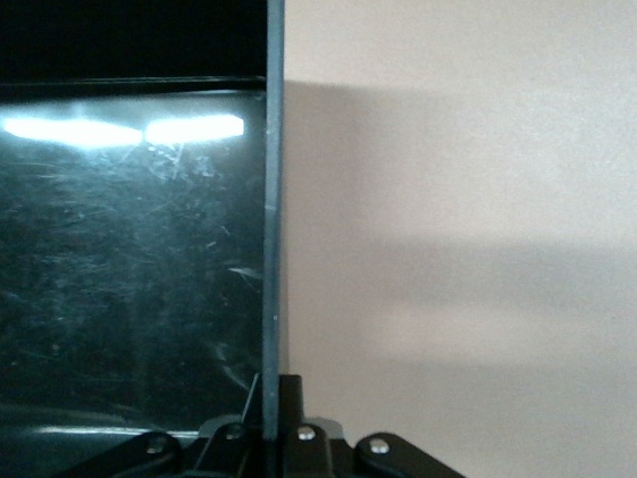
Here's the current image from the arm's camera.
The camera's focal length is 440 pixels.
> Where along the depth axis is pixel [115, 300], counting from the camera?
Approx. 8.2 inches.
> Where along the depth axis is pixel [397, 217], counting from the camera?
Approx. 8.2 inches.
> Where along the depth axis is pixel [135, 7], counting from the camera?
Approx. 5.3 inches.
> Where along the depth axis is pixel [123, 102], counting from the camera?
Approx. 7.8 inches.
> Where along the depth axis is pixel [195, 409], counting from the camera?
Approx. 8.3 inches.
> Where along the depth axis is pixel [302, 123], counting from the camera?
Approx. 8.0 inches.
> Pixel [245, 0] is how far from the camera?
Approx. 5.1 inches.
